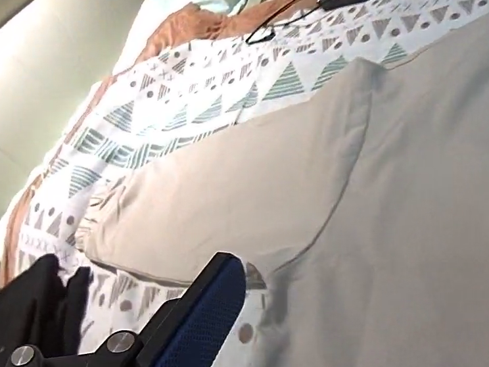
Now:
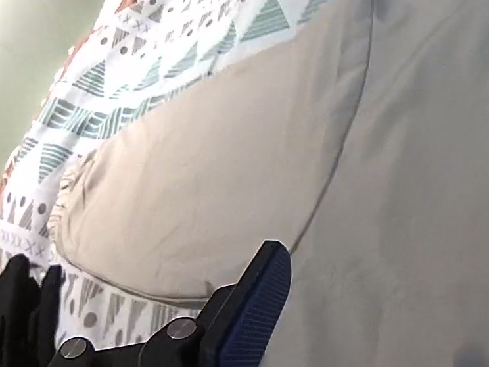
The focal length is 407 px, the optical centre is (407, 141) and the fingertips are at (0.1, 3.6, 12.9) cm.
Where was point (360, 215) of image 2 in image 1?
[359, 222]
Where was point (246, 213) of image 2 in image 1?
[273, 223]
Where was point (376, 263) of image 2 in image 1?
[370, 250]
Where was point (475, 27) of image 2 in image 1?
[445, 99]
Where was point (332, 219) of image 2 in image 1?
[340, 225]
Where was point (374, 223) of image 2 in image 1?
[369, 227]
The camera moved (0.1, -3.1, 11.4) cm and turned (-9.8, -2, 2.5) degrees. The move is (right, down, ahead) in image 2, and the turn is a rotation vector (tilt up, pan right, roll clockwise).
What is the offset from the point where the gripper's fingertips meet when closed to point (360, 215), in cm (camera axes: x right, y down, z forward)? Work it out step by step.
Match in image 1: (359, 222)
Lens distortion: small
Corrected for the turn = (359, 222) rotated by (9.8, 2, -2.5) degrees = (376, 153)
Shift in y = 153 - 215 = -62 px
Pixels from centre = 153 - 141 = 12 px
Depth = (focal length * move down - pixels from centre * move ahead) / shift = (407 * (-3.1) - 12 * 11.4) / (-62) = (-1261.7 - 136.8) / (-62) = -1398.5 / (-62) = 22.6 cm
Right of the camera = (x - centre x) * depth / focal length = (360 - 407) * 22.6 / 407 = -2.6 cm
Down from the camera = (y - centre y) * depth / focal length = (215 - 141) * 22.6 / 407 = 4.1 cm
From the fingertips = (right, down, depth) - fingertips = (-2.6, 4.1, 22.6) - (0.1, 3.6, 12.9) = (-2.7, 0.5, 9.7) cm
Would closing now pinch that exact spot? no
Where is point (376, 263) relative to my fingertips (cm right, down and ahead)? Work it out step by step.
Match in image 1: (370, 250)
Lens distortion: small
Corrected for the turn = (370, 250) rotated by (9.8, 2, -2.5) degrees = (388, 179)
Shift in y = 179 - 263 = -84 px
Pixels from centre = 179 - 141 = 38 px
Depth = (focal length * move down - pixels from centre * move ahead) / shift = (407 * (-3.1) - 38 * 11.4) / (-84) = (-1261.7 - 433.2) / (-84) = -1694.9 / (-84) = 20.2 cm
Right of the camera ≈ -1.6 cm
Down from the camera ≈ 6.3 cm
From the fingertips = (right, down, depth) - fingertips = (-1.6, 6.3, 20.2) - (0.1, 3.6, 12.9) = (-1.7, 2.7, 7.3) cm
Would closing now pinch that exact spot? no
